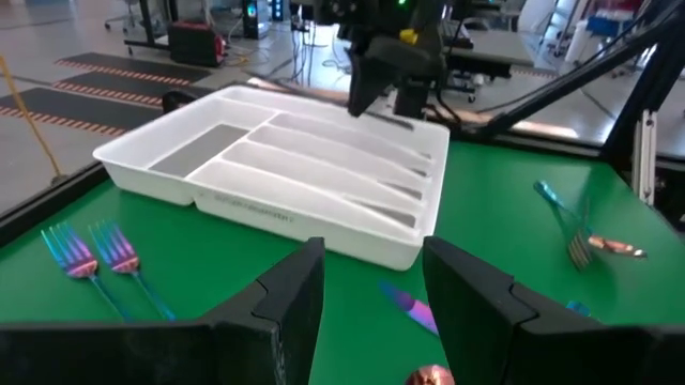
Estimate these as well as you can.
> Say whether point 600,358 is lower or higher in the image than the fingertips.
lower
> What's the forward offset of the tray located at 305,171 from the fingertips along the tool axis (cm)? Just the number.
34.3
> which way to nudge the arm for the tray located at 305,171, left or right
left
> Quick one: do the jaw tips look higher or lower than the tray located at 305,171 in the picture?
lower
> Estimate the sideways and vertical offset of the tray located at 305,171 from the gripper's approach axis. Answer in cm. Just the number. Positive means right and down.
-6.4, 7.0
